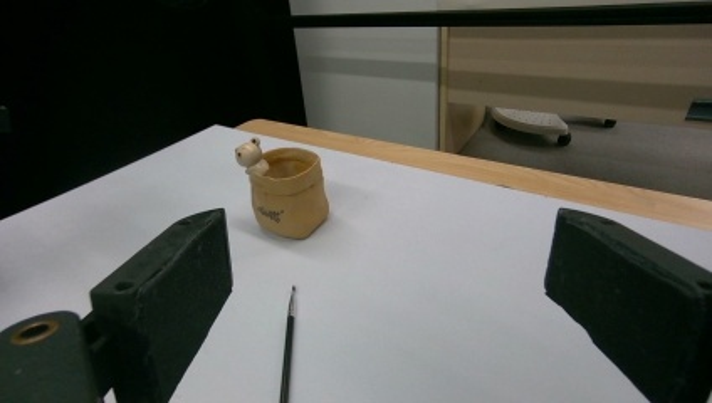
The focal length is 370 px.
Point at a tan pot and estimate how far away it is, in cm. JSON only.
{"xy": [289, 204], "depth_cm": 36.8}
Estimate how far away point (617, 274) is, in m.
0.08
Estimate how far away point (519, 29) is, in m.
1.28
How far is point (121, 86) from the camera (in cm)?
105.5
